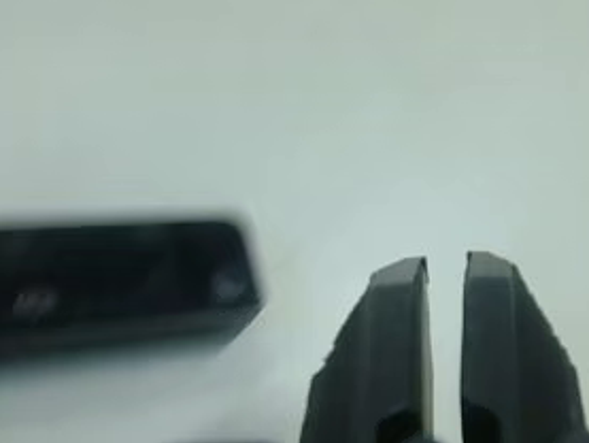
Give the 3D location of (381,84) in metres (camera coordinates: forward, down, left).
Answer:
(0.222, -0.047, -0.030)

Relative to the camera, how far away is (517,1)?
0.274 meters

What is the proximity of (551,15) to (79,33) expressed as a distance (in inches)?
7.64

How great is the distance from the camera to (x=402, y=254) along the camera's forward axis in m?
0.189

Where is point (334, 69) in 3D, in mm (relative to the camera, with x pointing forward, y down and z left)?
(219, -50, -14)

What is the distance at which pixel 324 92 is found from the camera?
21.2 cm

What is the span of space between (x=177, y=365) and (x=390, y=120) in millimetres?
108

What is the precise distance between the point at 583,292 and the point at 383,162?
0.083 m

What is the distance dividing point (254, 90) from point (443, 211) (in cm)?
6.9

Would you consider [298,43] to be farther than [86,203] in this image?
Yes

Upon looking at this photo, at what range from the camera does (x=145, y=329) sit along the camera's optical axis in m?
0.145

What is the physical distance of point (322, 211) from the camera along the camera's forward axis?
0.618 ft

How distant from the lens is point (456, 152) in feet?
0.714

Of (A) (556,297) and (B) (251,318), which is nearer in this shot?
(B) (251,318)

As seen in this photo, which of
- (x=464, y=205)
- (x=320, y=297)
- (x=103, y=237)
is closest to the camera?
(x=103, y=237)

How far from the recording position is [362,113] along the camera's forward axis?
0.213 m

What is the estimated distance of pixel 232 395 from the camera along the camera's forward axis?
15.5 centimetres

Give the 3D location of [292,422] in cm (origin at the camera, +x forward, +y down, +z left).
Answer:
(15.5, 4.9, 0.1)

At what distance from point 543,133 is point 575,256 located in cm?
5.4

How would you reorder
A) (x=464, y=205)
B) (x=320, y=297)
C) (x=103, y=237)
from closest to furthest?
(x=103, y=237) → (x=320, y=297) → (x=464, y=205)

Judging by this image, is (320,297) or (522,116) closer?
(320,297)

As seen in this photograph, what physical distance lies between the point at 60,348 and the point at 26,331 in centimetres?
1.2

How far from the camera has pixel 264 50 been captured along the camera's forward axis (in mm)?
214
